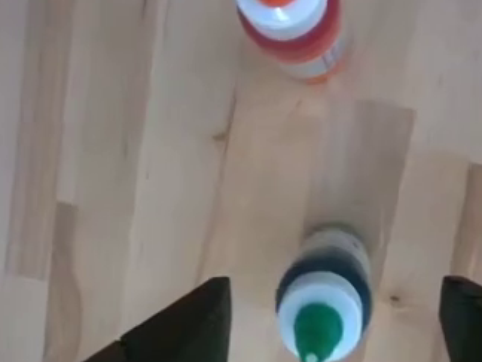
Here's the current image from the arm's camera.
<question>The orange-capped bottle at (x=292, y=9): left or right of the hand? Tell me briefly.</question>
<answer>The orange-capped bottle at (x=292, y=9)? left.</answer>
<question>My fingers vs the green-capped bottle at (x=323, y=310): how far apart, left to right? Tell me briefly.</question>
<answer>Just about 0.003 m left.</answer>
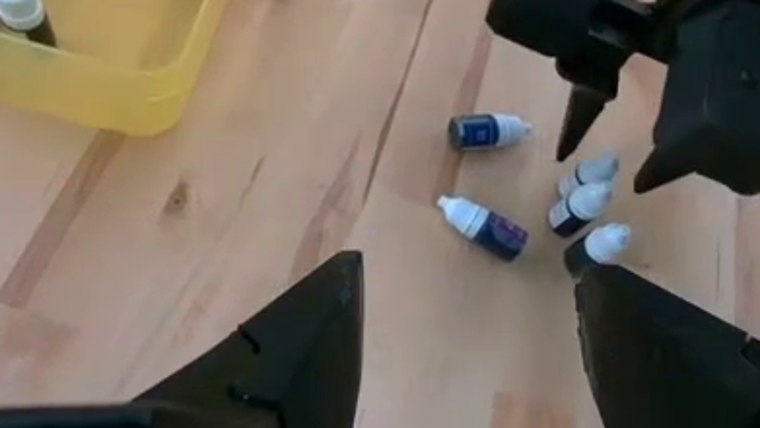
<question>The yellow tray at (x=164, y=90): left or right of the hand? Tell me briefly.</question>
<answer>The yellow tray at (x=164, y=90)? left.</answer>
